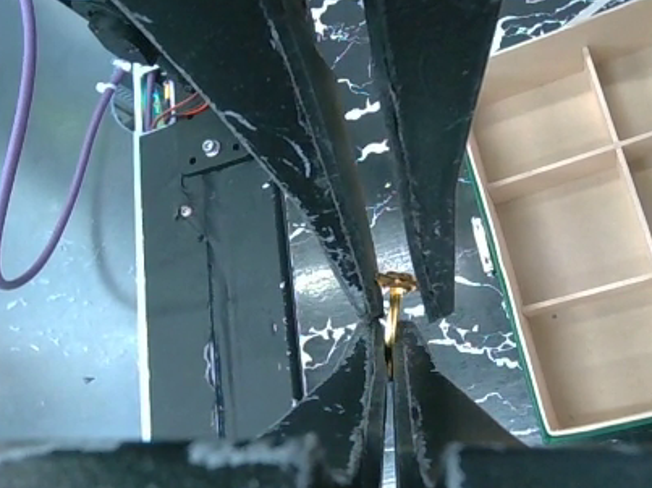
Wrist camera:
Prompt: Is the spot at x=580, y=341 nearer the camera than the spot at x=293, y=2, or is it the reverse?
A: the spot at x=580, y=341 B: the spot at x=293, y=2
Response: B: the spot at x=293, y=2

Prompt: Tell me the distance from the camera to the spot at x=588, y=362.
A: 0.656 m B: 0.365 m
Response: B: 0.365 m

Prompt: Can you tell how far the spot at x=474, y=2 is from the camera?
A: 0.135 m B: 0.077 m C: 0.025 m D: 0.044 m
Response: B: 0.077 m

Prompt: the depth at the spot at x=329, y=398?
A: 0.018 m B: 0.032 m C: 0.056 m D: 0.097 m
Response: D: 0.097 m

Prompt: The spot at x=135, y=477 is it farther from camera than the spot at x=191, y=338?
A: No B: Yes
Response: A: No

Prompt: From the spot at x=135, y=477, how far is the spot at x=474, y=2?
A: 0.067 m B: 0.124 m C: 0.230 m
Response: A: 0.067 m

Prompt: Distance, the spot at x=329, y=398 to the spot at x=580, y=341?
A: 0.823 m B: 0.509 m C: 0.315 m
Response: C: 0.315 m

